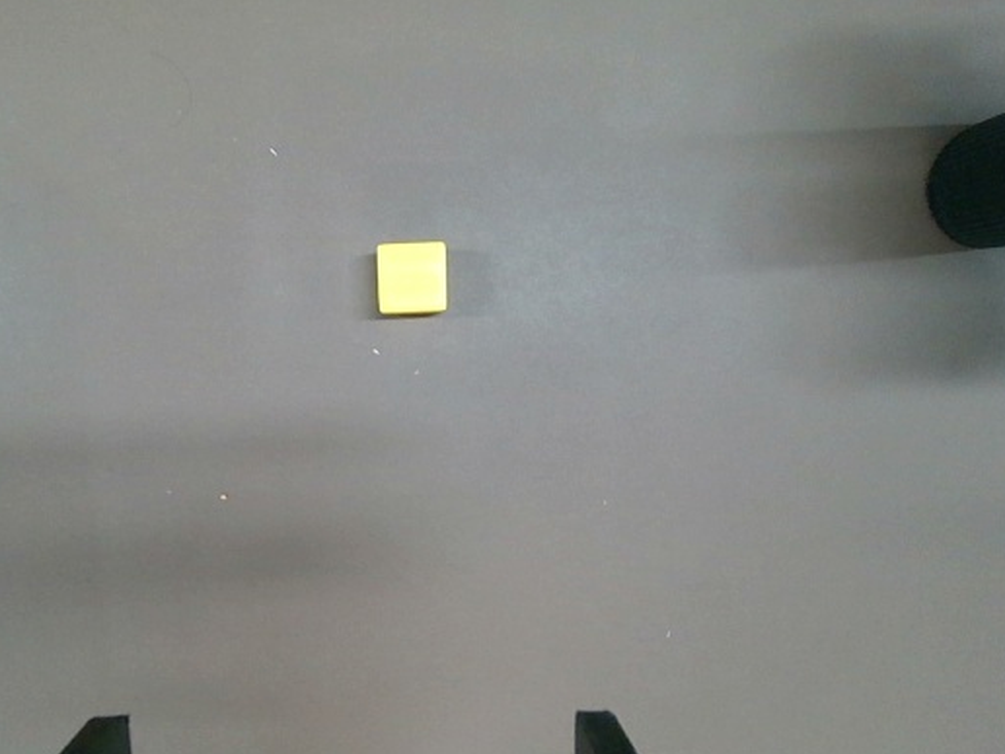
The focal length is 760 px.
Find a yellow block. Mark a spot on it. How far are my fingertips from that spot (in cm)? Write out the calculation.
Where the fingertips would meet: pixel (354, 727), depth ≈ 16.4 cm
Yellow block: pixel (409, 265), depth ≈ 54.7 cm
Forward = object depth − fingertip depth = 54.7 − 16.4 = 38.3 cm
Right of the fingertips ≈ 1.5 cm
Down from the fingertips ≈ -19.5 cm
Distance = √(forward² + right² + down²) = √(38.3² + 1.5² + (-19.5)²) = 43.0 cm
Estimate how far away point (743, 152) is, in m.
0.58
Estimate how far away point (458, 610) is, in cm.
63.8
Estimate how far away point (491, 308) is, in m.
0.60
